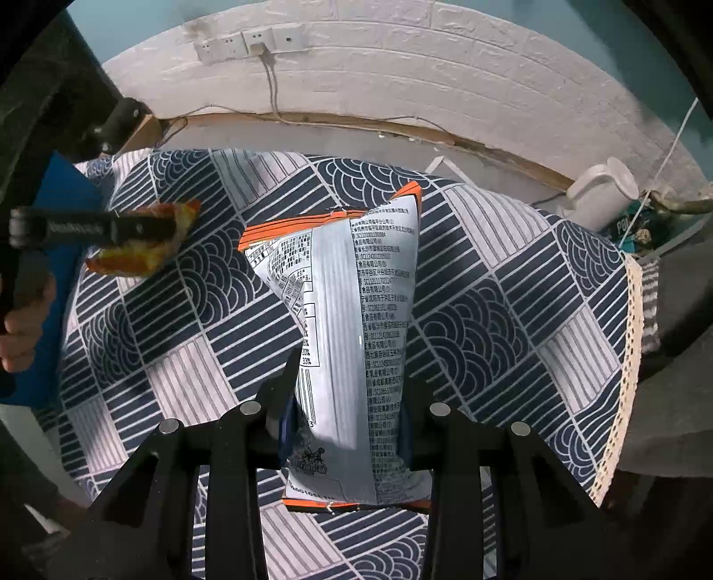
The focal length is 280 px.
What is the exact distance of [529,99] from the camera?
0.41 metres

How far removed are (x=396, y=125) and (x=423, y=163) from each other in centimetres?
13.9

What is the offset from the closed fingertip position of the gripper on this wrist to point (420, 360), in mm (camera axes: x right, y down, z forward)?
(53, 14, 57)

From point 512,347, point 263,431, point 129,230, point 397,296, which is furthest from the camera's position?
point 512,347

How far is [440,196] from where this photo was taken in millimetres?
193

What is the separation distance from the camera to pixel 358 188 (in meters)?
0.20

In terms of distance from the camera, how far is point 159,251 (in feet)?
0.55

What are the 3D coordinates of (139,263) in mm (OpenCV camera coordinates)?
(-148, -19, 157)

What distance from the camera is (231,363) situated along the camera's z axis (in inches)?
7.58

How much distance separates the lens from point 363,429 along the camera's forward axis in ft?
0.26

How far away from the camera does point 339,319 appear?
87mm

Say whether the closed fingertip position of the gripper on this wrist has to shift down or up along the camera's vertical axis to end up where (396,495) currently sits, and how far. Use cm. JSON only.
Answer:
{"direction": "down", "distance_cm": 3.9}

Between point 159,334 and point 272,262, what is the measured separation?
0.549 feet

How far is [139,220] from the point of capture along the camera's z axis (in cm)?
14.0

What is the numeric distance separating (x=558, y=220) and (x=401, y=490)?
0.777 ft

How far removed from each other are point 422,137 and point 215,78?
645mm

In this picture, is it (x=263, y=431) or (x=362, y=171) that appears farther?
(x=362, y=171)

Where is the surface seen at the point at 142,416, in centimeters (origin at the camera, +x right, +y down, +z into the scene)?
(-18.1, 11.4, 17.7)

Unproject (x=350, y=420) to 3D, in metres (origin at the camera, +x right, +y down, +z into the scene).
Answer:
(0.002, 0.042, 0.080)

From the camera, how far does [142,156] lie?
231mm

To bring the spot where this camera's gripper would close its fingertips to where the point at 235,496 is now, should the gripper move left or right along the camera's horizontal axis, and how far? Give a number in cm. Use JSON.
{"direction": "left", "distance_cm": 2.5}

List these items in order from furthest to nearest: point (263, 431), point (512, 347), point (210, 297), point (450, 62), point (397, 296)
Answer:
point (450, 62)
point (210, 297)
point (512, 347)
point (397, 296)
point (263, 431)

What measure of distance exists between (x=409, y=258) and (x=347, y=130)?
2.427ft

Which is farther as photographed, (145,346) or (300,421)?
(145,346)

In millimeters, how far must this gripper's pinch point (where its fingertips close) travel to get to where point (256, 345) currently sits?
95

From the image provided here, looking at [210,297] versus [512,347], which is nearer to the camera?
[512,347]

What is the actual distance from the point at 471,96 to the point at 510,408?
65.8 cm
